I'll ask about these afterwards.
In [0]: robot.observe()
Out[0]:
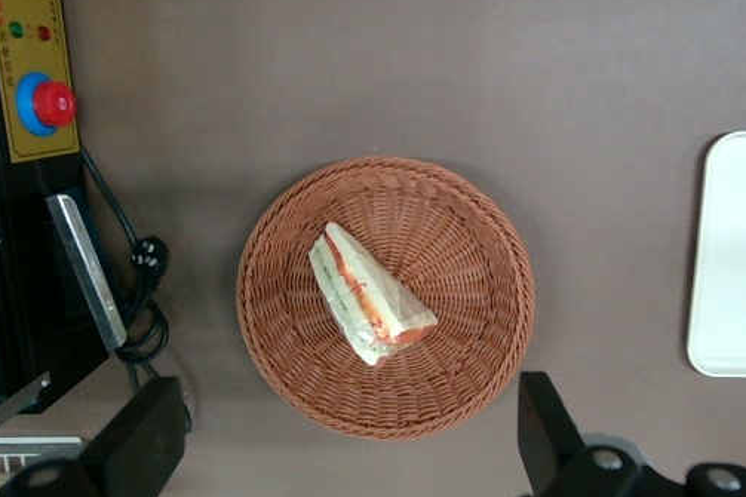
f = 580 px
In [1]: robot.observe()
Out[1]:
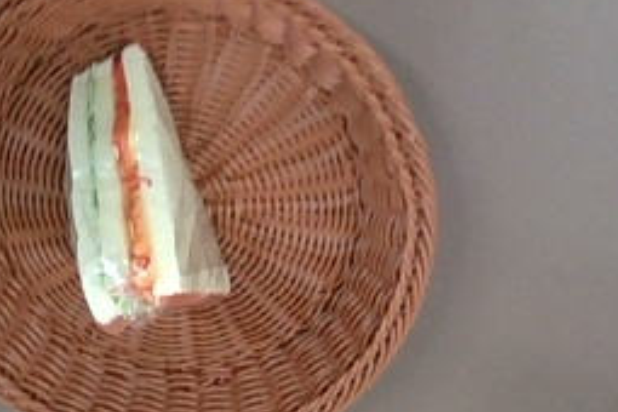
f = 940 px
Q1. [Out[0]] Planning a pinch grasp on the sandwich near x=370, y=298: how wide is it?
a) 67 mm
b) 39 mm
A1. a

